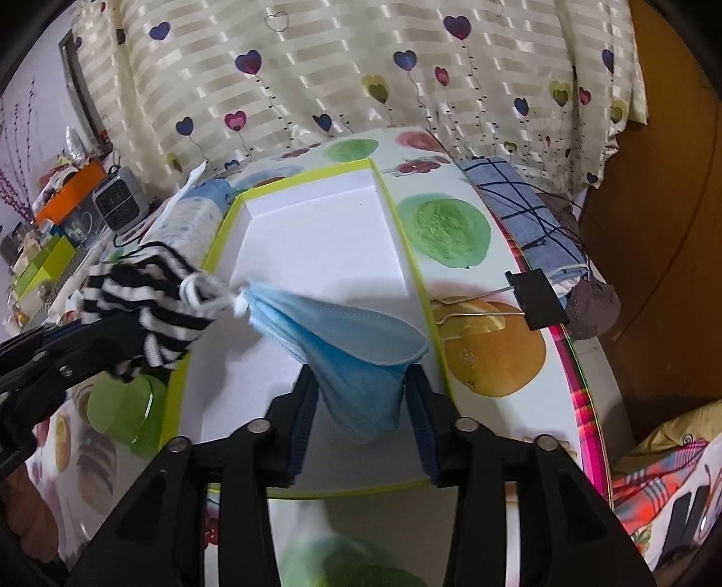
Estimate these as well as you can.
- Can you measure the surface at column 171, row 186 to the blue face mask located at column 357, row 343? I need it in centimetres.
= 72.1
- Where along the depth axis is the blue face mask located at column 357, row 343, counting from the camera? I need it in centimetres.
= 10.7
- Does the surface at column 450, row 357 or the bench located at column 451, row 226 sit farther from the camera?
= bench located at column 451, row 226
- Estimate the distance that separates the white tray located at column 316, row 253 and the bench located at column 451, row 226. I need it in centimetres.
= 11.6
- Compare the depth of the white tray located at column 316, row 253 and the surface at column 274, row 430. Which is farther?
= white tray located at column 316, row 253
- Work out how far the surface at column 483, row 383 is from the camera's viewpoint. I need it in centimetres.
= 13.5
